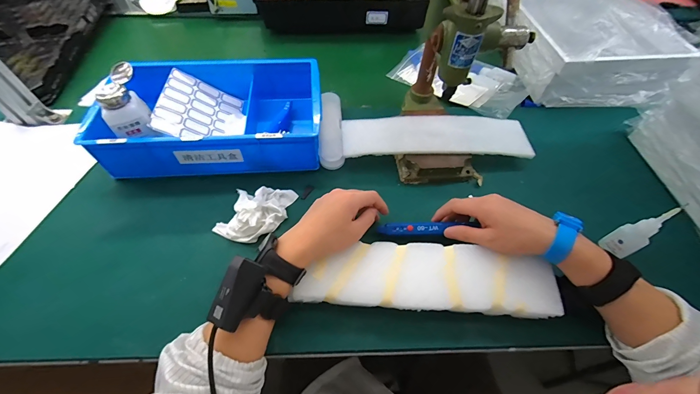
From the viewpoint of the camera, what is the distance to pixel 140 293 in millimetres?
416

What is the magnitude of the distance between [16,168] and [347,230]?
0.556 metres

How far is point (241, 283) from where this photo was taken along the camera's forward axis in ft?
1.017

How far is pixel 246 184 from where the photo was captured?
498 millimetres

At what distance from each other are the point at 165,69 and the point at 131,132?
13.4 cm

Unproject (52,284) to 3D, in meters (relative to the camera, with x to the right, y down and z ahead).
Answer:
(-0.399, 0.117, 0.413)

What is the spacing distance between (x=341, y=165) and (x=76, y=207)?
41.8 centimetres

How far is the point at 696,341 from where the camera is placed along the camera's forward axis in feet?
1.030

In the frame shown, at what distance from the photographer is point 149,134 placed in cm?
46.7

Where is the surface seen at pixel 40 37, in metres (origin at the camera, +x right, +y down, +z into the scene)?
(-0.686, -0.352, 0.683)

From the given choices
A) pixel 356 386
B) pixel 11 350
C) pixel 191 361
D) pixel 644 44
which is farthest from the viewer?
pixel 644 44

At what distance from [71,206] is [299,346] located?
1.363 ft

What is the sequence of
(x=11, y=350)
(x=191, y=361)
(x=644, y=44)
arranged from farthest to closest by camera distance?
(x=644, y=44) → (x=11, y=350) → (x=191, y=361)

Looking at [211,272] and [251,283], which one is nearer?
[251,283]

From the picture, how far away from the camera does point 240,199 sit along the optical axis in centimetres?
46.0

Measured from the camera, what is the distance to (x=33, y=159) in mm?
514

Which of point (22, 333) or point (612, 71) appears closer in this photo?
point (22, 333)

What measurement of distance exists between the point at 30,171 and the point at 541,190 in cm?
84.8

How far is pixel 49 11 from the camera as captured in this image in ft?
2.432

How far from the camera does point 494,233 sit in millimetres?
390

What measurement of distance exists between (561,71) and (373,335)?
0.551 metres

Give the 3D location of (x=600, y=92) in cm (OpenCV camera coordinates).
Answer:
(48.0, -20.0, 59.0)
